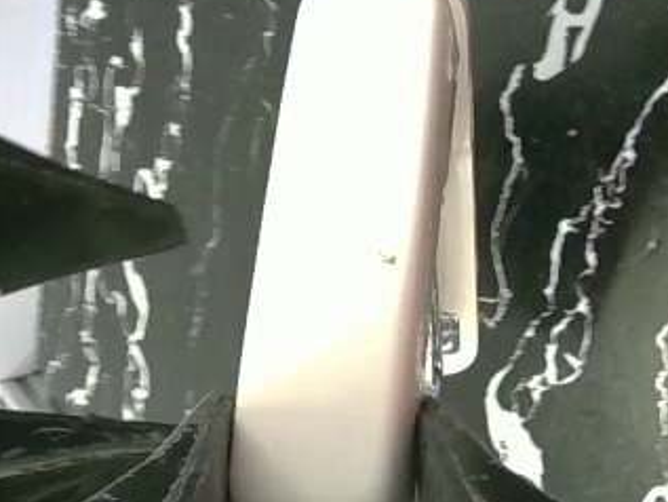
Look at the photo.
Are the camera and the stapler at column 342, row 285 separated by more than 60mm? yep
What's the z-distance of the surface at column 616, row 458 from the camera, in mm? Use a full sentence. The camera is separated from the surface at column 616, row 458 by 217mm.
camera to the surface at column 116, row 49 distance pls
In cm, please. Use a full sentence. The surface at column 116, row 49 lies at roughly 38.8cm from the camera.
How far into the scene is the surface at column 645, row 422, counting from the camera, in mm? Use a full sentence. The surface at column 645, row 422 is at a depth of 210mm.
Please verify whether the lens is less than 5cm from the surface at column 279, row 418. nope
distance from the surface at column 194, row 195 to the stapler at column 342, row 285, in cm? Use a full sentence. The direct distance between the surface at column 194, row 195 and the stapler at column 342, row 285 works out to 23.3cm.
